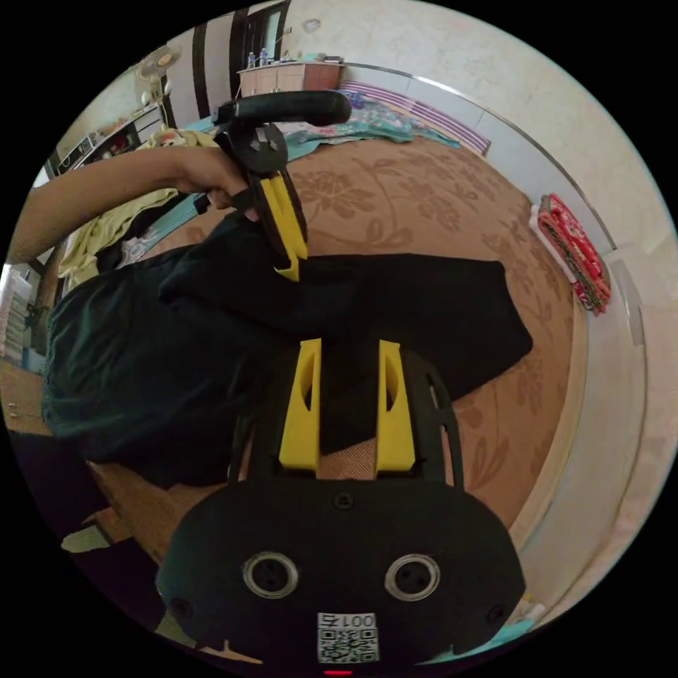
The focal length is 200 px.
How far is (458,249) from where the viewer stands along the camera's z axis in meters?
0.39

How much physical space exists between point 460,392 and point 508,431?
159mm

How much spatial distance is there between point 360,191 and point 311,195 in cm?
12.4

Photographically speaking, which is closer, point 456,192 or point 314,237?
point 314,237

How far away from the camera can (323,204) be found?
367 mm

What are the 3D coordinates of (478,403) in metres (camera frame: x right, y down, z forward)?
(0.236, 0.097, 0.289)

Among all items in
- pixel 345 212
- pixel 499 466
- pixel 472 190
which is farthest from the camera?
pixel 472 190

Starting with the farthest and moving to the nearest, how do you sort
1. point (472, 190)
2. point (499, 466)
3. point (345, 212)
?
point (472, 190)
point (345, 212)
point (499, 466)

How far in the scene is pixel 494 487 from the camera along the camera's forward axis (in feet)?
0.81

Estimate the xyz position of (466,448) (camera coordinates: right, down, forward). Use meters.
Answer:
(0.204, 0.167, 0.264)

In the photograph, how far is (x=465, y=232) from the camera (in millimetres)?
414

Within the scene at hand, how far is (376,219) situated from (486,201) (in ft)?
1.88

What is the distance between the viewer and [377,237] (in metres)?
0.36

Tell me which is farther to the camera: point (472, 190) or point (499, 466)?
point (472, 190)

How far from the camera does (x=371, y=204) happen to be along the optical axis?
0.39 meters

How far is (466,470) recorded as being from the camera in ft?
0.84

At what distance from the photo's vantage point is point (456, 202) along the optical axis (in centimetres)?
46.0

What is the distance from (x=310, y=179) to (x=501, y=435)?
694 millimetres

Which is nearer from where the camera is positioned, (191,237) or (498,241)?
(191,237)

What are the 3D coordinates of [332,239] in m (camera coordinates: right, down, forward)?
(-0.017, -0.201, 0.341)

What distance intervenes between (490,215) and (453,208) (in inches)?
7.86

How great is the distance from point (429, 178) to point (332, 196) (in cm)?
39.0

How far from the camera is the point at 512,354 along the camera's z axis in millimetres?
312
